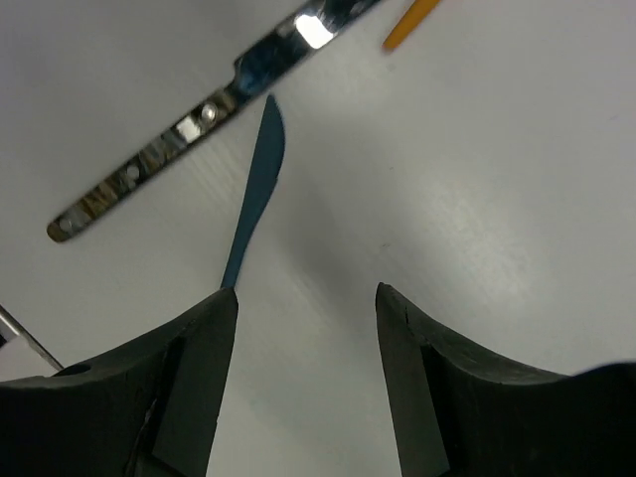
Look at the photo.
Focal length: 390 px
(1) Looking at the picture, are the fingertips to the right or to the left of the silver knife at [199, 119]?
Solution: Right.
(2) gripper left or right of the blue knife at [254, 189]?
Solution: Right.
